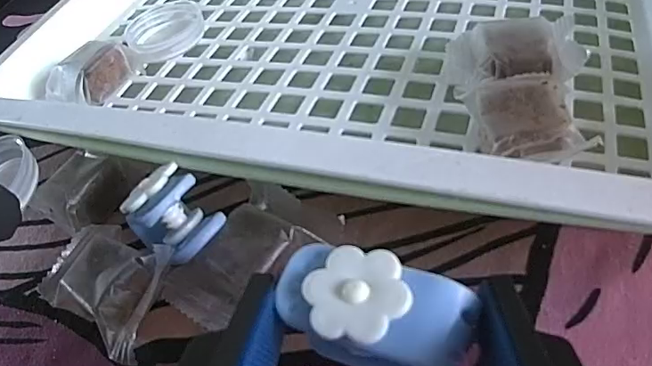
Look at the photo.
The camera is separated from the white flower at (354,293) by one hundred six millimetres.
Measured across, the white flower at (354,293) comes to twenty-two millimetres.
